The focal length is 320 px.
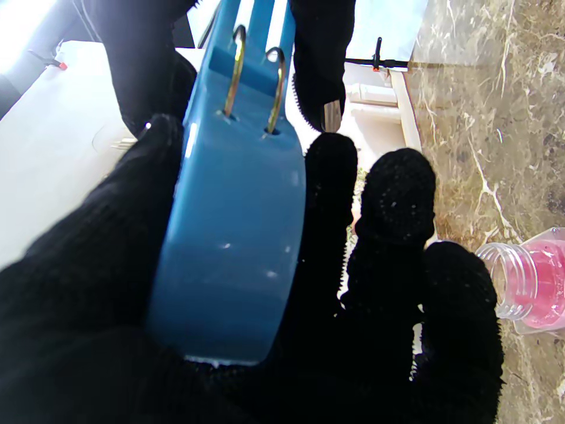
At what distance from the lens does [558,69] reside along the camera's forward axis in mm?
342

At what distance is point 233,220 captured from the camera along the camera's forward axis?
72mm

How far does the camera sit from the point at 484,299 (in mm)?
102

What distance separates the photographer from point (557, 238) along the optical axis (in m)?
0.20

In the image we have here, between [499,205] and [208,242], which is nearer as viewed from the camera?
[208,242]

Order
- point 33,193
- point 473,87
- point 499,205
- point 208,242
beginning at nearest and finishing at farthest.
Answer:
point 208,242
point 499,205
point 473,87
point 33,193

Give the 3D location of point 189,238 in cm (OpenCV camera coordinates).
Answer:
(-2.0, 0.6, 6.8)

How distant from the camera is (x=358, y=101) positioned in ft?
3.33

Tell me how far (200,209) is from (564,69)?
422 mm

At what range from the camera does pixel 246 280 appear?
0.07 metres

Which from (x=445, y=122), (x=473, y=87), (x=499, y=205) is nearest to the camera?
(x=499, y=205)

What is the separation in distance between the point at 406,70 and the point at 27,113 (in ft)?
3.78

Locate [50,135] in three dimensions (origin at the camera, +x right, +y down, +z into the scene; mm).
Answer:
(-700, -231, 928)

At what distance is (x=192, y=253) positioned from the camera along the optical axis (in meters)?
0.07

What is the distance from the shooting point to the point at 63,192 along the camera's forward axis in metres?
0.80

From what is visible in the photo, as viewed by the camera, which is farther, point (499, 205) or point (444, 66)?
point (444, 66)

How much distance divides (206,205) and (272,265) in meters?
0.02

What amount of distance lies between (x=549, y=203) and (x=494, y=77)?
0.698 ft

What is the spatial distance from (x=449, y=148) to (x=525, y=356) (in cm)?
34.7

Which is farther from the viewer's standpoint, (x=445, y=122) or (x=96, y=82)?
(x=96, y=82)

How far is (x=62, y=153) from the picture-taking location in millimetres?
880

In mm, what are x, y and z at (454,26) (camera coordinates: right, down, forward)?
(307, -332, 596)

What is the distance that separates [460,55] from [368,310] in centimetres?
61.5
